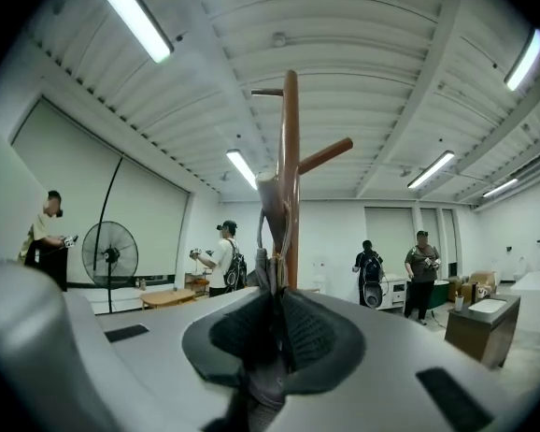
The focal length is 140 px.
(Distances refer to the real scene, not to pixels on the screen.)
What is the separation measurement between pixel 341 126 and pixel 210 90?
221.8cm

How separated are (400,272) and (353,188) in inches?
129.61

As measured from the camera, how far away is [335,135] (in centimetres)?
229.9

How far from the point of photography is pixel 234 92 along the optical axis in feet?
5.031

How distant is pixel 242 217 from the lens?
501.3 cm

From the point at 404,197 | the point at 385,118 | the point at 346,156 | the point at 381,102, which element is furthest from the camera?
the point at 404,197

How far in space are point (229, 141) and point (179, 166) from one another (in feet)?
6.141

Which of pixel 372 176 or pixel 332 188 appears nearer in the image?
pixel 372 176

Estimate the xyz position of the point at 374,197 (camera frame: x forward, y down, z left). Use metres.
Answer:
(3.921, -0.589, -3.375)

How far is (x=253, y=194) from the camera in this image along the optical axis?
4967 millimetres

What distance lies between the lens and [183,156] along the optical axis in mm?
3127

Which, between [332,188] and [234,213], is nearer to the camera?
[332,188]

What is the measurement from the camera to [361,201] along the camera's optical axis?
4313 millimetres

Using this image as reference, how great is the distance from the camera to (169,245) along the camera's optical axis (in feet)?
12.102

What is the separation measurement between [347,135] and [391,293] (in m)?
4.207

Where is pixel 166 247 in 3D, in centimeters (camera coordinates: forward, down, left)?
(360.8, 92.3, 304.2)

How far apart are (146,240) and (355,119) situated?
17.498 ft

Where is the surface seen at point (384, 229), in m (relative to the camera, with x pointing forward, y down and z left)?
(3.931, 0.465, -3.834)

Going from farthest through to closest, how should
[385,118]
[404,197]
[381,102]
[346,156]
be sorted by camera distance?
[404,197]
[346,156]
[385,118]
[381,102]

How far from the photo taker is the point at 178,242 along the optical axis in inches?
157.99

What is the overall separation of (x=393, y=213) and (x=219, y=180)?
6013mm

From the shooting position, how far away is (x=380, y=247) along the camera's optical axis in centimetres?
385.6

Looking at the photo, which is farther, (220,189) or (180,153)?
(220,189)
